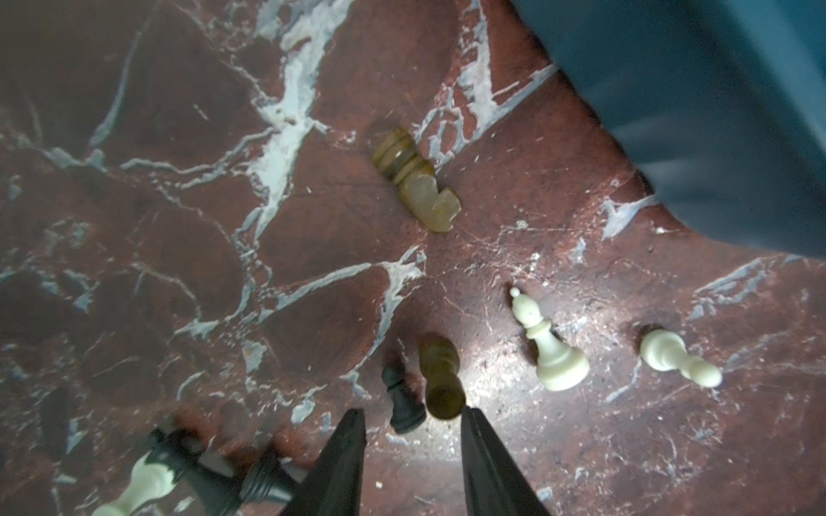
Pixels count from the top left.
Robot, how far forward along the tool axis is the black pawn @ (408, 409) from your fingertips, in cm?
1.6 cm
